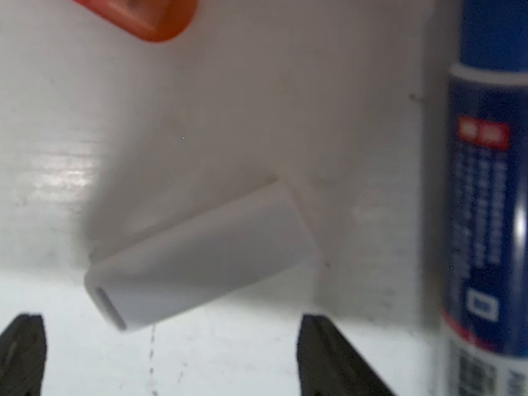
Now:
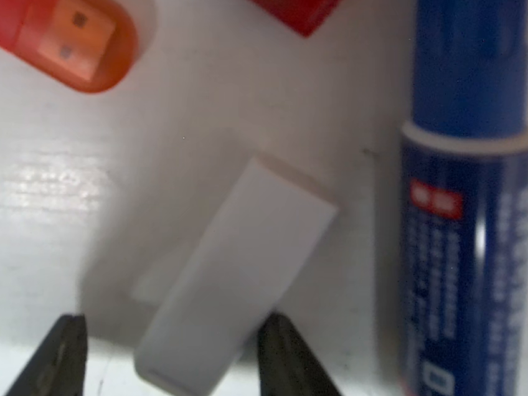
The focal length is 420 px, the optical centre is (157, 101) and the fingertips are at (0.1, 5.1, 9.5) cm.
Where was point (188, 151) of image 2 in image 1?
[244, 98]
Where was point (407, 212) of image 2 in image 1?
[454, 148]
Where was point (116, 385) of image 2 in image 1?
[170, 324]
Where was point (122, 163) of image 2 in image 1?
[181, 111]
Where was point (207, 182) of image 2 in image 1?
[261, 127]
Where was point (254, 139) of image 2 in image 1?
[306, 84]
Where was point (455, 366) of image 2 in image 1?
[499, 290]
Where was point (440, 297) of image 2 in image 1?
[486, 225]
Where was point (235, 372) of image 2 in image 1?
[282, 311]
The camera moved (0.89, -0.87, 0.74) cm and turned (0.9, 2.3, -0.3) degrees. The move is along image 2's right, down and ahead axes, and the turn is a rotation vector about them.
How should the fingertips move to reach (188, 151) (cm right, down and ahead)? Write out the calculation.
In image 1: (244, 98)
Lens distortion: small, but non-square pixels can throw off triangulation
Depth ~ 9.0 cm
Right of the camera = (x - centre x) * depth / focal length = (188 - 157) * 9.0 / 420 = 0.7 cm
Down from the camera = (y - centre y) * depth / focal length = (151 - 101) * 9.0 / 420 = 1.1 cm
Offset = (right, down, depth) - fingertips = (0.7, 1.1, 9.0) - (0.1, 5.1, 9.5) = (0.6, -4.0, -0.5) cm
Between the fingers? no
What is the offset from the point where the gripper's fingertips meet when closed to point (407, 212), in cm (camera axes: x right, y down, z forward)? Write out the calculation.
In image 1: (454, 148)
Lens distortion: small
With the camera's turn undone = (454, 148) rotated by (-0.9, -2.3, 0.3) degrees = (430, 155)
Disparity in y = 155 - 212 = -57 px
Pixels from centre = 155 - 101 = 54 px
Depth = (focal length * move down - pixels from centre * move ahead) / disparity = (420 * (-0.87) - 54 * 0.74) / (-57) = (-365.4 - 39.96) / (-57) = -405.36 / (-57) = 7.1 cm
Right of the camera = (x - centre x) * depth / focal length = (407 - 157) * 7.1 / 420 = 4.2 cm
Down from the camera = (y - centre y) * depth / focal length = (212 - 101) * 7.1 / 420 = 1.9 cm
Offset = (right, down, depth) - fingertips = (4.2, 1.9, 7.1) - (0.1, 5.1, 9.5) = (4.1, -3.2, -2.4) cm
Between the fingers? no
